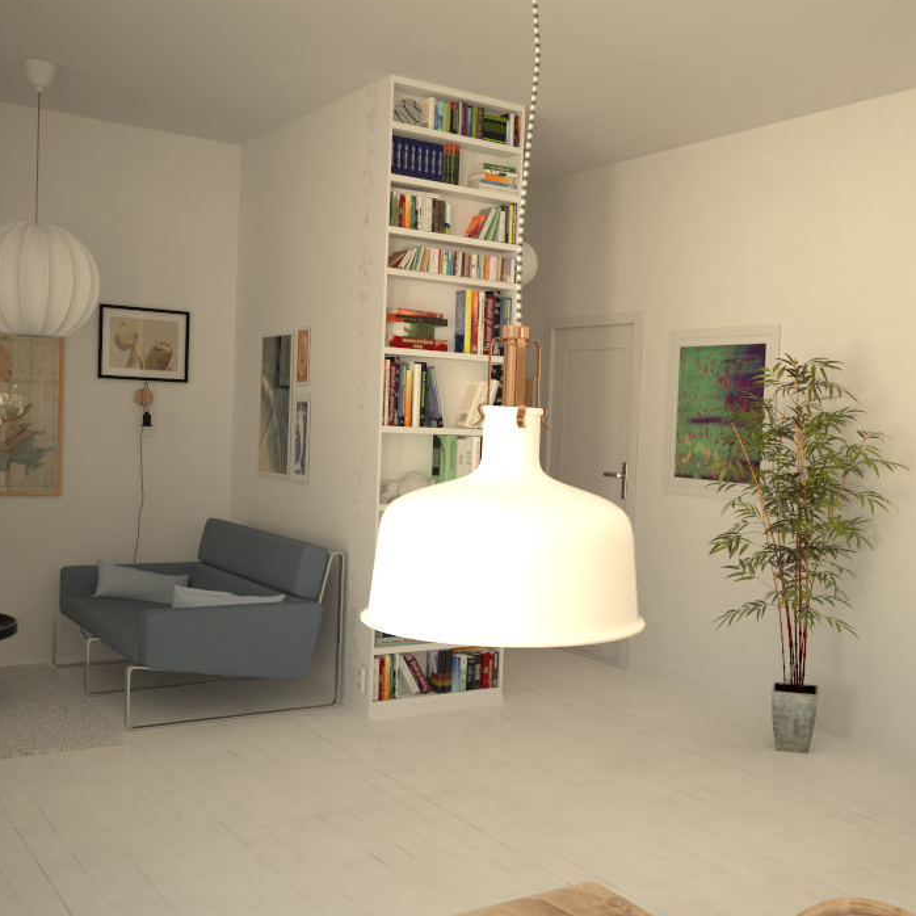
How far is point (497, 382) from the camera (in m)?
5.68
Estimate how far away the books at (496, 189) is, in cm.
564.7
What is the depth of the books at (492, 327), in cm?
569.0
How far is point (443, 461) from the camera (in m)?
5.55
